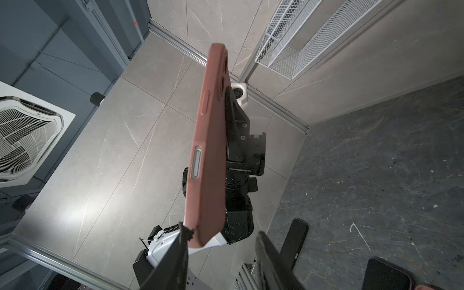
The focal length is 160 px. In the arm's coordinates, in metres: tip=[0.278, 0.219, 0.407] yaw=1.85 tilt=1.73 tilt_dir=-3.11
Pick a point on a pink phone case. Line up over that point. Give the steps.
Pink phone case: pixel (208, 150)
Spot straight below the gripper: (220, 238)
Offset right in the picture ≈ 0.031 m (as if seen from straight overhead; perspective puts the point's pixel left of the landing spot)
Offset up in the picture ≈ 0.026 m
Picture right, in the arm's axes = (cos(yaw), sin(yaw)) = (cos(1.85), sin(1.85)) = (-0.276, 0.961)
Picture up, in the arm's axes = (-sin(yaw), cos(yaw)) = (-0.961, -0.276)
Move = offset right * picture right + offset up * picture up = 0.031 * (-0.276, 0.961) + 0.026 * (-0.961, -0.276) = (-0.034, 0.023) m
Target = tip + move = (0.278, 0.219) + (-0.034, 0.023) = (0.244, 0.242) m
Distance to move = sqrt((-0.034)^2 + 0.023^2) = 0.041 m
Already lined up (within 0.02 m)? 0.041 >= 0.02, so no
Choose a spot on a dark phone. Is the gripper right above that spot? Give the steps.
Dark phone: pixel (387, 276)
Spot straight below the gripper: (220, 238)
Offset right in the picture ≈ -0.011 m (as if seen from straight overhead; perspective puts the point's pixel right of the landing spot)
Offset up in the picture ≈ 0.181 m (as if seen from straight overhead; perspective puts the point's pixel below the landing spot)
Picture right, in the arm's axes = (cos(yaw), sin(yaw)) = (cos(1.85), sin(1.85)) = (-0.276, 0.961)
Picture up, in the arm's axes = (-sin(yaw), cos(yaw)) = (-0.961, -0.276)
Move = offset right * picture right + offset up * picture up = -0.011 * (-0.276, 0.961) + 0.181 * (-0.961, -0.276) = (-0.171, -0.061) m
Target = tip + move = (0.278, 0.219) + (-0.171, -0.061) = (0.107, 0.158) m
Distance to move = sqrt((-0.171)^2 + (-0.061)^2) = 0.182 m
Lined up (within 0.02 m)? 0.182 >= 0.02, so no
